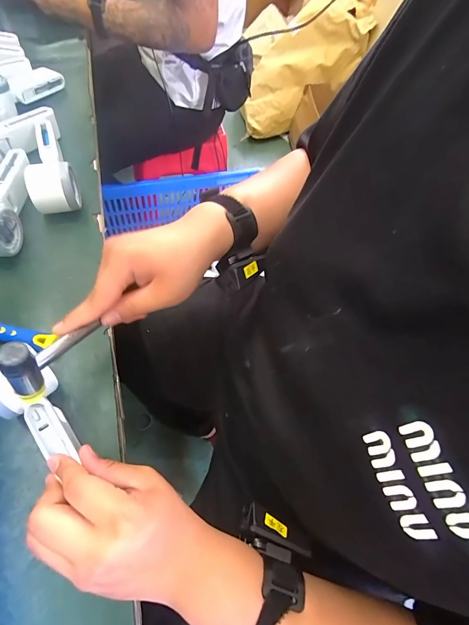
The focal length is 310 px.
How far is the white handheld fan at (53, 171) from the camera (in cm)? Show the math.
Edge pixels: (38, 117), (70, 212)
Real span ≈ 14.0 cm
Apparent span = √((70 − 38)² + (212 − 117)²) = 100 px
Depth = focal length × real span / apparent span = 310 × 14.0 / 100 = 43.4 cm
